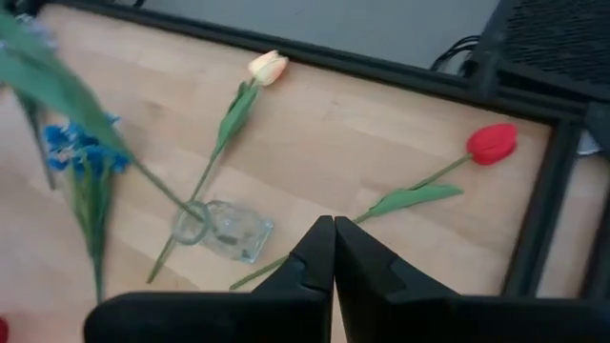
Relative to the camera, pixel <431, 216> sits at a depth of 31.5 centimetres.
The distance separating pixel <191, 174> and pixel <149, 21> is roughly 27.1 centimetres.
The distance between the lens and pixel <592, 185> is 28.3 centimetres.
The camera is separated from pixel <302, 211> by 35.1 centimetres.
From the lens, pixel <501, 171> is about 30.9 centimetres away.
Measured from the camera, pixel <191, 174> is 40.2 centimetres away.
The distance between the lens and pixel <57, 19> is 56.5 centimetres.
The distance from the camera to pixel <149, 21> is 48.1 centimetres.
